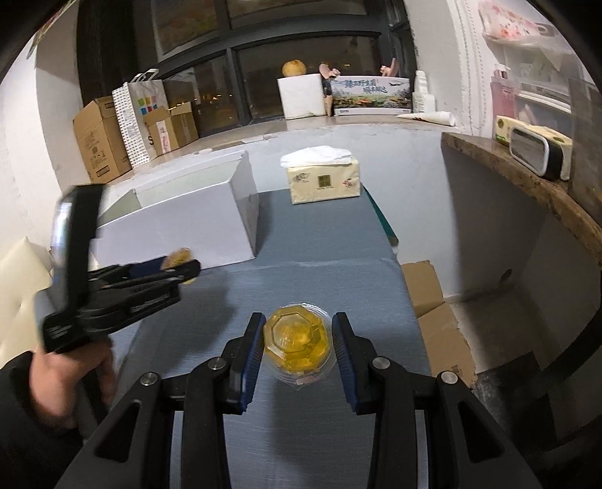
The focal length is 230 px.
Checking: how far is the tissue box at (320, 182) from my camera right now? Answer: 41.3 cm, roughly.
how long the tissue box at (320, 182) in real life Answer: 13.3 cm, roughly.
